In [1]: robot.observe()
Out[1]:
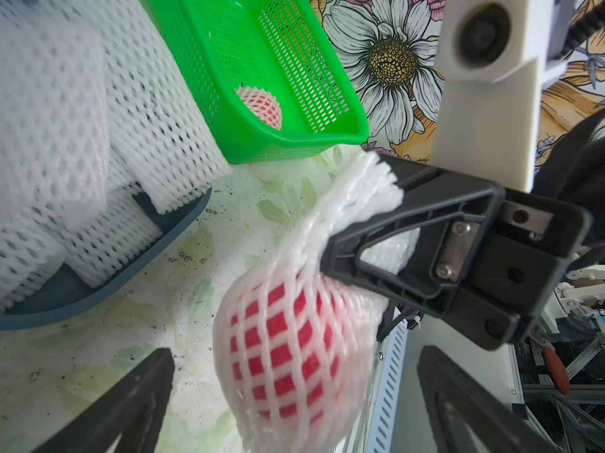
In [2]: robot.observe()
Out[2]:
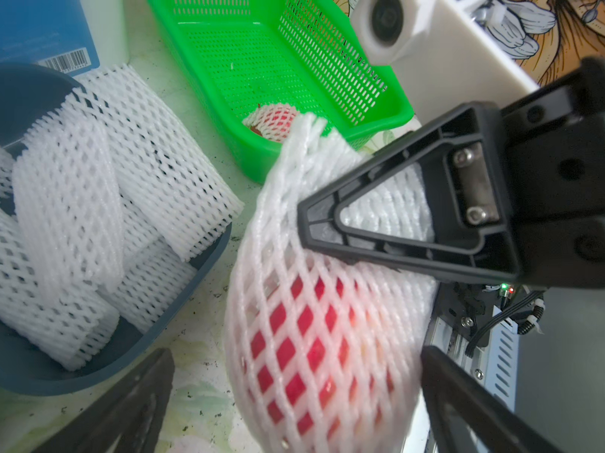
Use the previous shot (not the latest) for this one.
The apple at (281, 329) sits 3.5 inches from the camera.
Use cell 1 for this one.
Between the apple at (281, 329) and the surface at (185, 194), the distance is 5.5 inches.
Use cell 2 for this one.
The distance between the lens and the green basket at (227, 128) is 8.4 inches.
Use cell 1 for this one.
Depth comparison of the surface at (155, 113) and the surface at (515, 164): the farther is the surface at (155, 113).
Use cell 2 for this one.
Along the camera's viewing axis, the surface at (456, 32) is 4.3 inches out.
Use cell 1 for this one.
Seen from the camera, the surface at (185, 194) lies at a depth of 7.4 inches.
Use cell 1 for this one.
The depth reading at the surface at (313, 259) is 3.6 inches.
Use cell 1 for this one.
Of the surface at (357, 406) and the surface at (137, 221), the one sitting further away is the surface at (137, 221).
